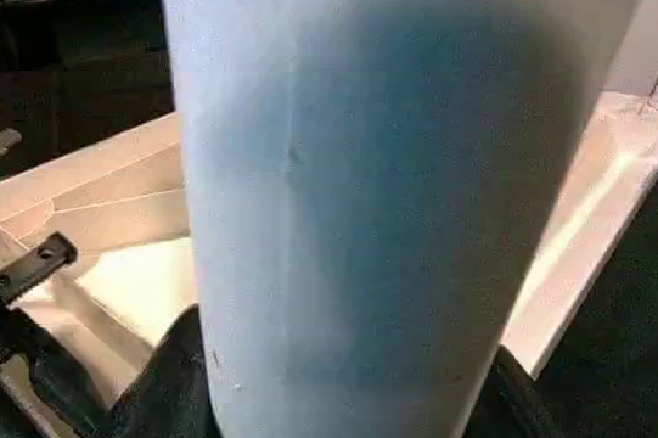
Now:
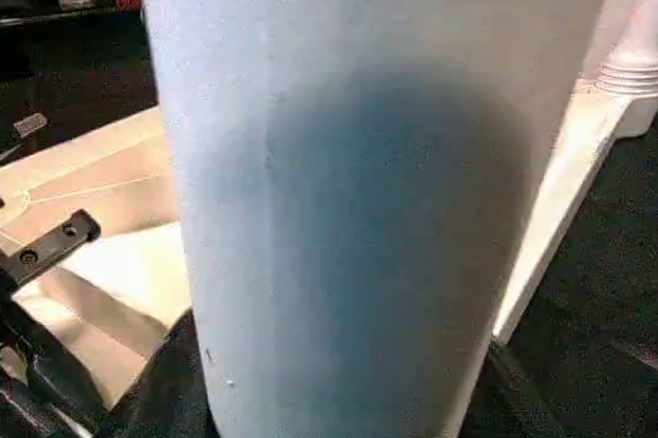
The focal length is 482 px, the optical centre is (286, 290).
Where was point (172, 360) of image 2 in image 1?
on the gripper
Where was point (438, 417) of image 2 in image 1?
on the gripper
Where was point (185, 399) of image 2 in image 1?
on the gripper
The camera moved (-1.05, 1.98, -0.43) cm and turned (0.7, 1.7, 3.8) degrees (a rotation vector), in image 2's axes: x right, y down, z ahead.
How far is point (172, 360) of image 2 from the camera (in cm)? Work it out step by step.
Same point in image 1: it moves with the camera, so can't triangulate
Depth ≈ 7.6 cm
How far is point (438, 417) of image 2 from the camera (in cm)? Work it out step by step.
Same point in image 1: it moves with the camera, so can't triangulate
Depth ≈ 6.3 cm
